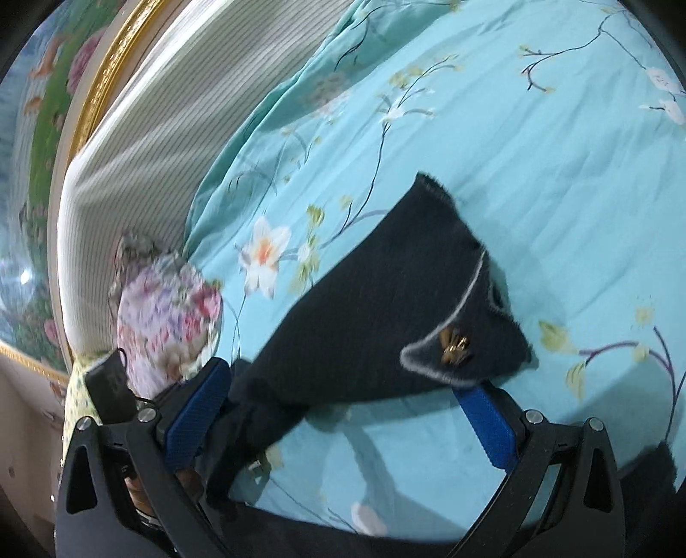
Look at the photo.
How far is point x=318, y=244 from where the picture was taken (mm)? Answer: Estimated at 224 mm.
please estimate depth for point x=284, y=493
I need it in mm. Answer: Somewhere near 174 mm.
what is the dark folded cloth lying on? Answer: it's lying on a sheet with a floral print.
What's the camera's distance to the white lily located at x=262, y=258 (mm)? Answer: Estimated at 309 mm.
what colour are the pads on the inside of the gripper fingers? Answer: the pads are blue.
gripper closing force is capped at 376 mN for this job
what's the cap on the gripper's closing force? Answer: the closing force is capped at 376 mN.
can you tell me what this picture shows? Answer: a gripper with two padded fingers is over a light blue floral sheet with a dark piece of fabric on it, with a striped padded surface and a gold-framed picture off to the side.
